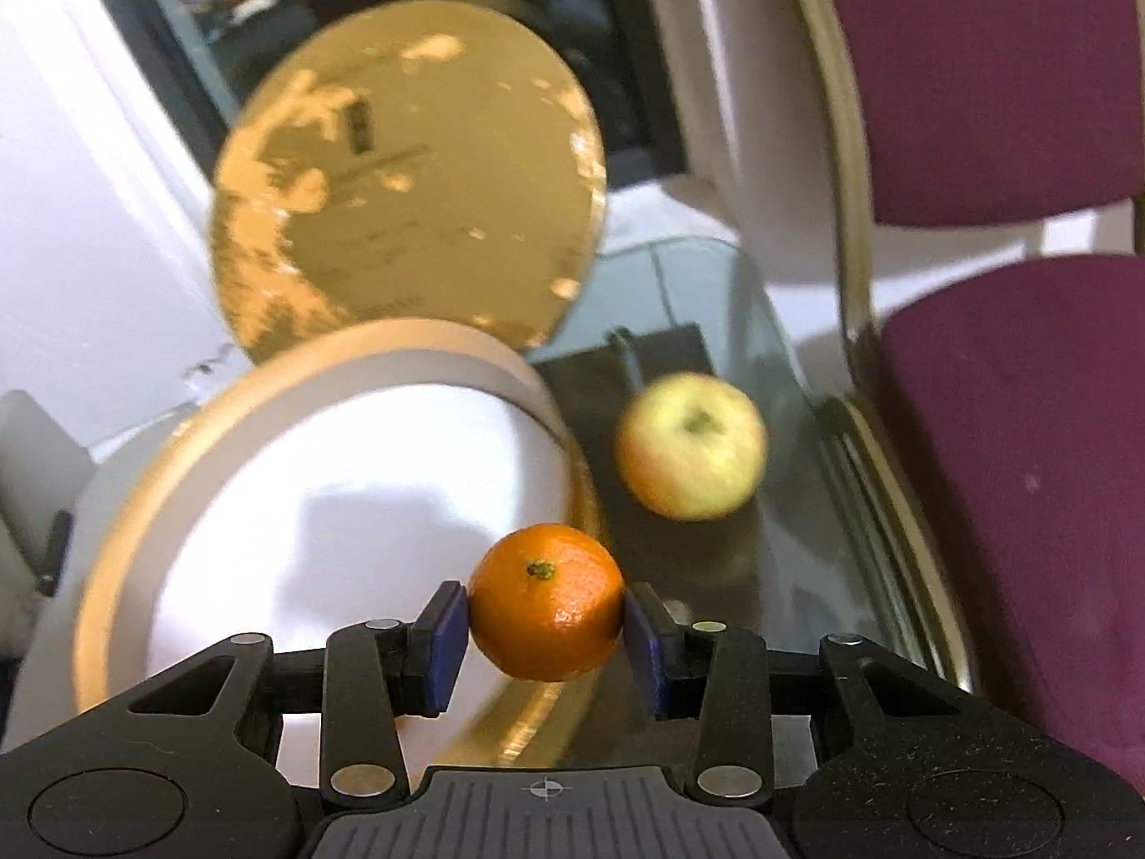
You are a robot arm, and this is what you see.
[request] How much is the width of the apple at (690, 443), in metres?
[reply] 0.08 m
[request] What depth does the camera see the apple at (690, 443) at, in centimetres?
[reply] 31 cm
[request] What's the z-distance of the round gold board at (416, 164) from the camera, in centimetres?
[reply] 44 cm
